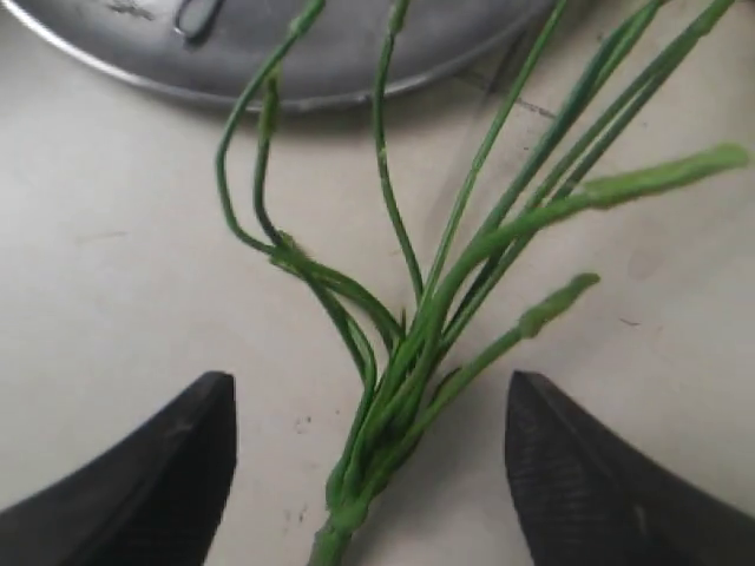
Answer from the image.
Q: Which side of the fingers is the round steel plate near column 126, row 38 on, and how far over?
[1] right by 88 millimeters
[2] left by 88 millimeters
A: 2
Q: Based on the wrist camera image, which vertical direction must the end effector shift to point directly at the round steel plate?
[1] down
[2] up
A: 2
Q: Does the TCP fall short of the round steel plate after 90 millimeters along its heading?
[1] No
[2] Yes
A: 2
